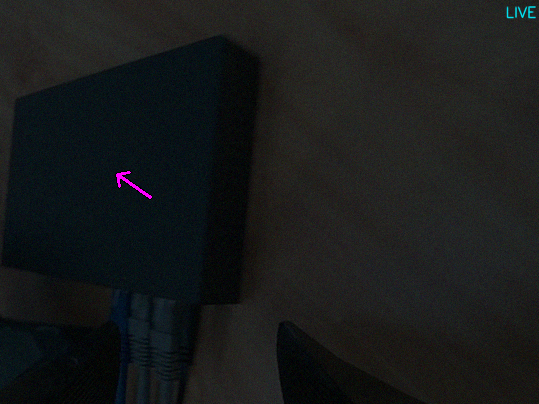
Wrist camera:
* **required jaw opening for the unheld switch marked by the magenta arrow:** 0.10m
